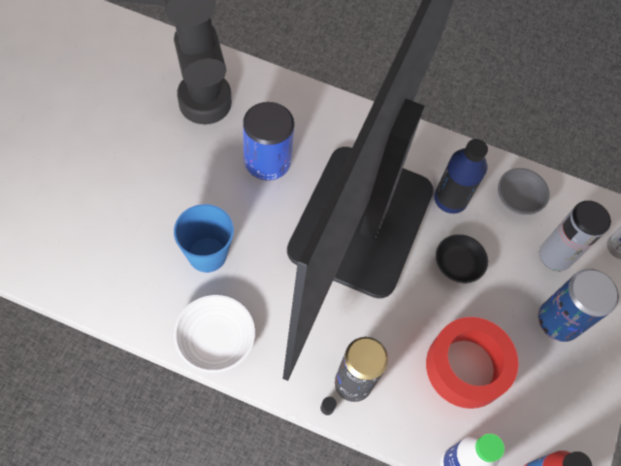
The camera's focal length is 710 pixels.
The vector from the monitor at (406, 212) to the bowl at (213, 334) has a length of 0.342 m.
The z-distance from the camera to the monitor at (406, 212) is 1.082 m.
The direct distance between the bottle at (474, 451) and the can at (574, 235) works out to 0.337 m.
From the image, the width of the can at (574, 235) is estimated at 0.052 m.
